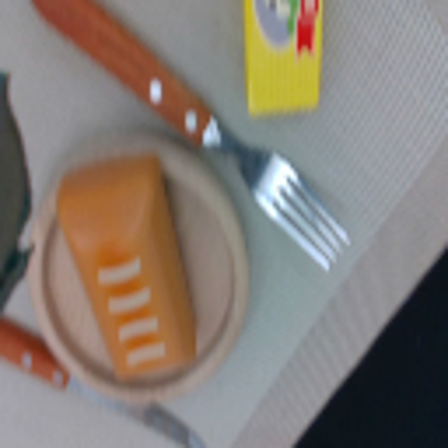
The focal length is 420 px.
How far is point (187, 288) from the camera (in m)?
0.254
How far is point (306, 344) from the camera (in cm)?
28.4
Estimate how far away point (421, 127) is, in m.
0.226
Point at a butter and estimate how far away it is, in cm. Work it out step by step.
Pixel: (285, 36)
Edges: (246, 57), (320, 57)
Apparent size = 320 − 246 = 74 px
Real size ≈ 3.5 cm
Depth = focal length × real size ÷ apparent size = 420 × 3.5 ÷ 74 = 19.9 cm
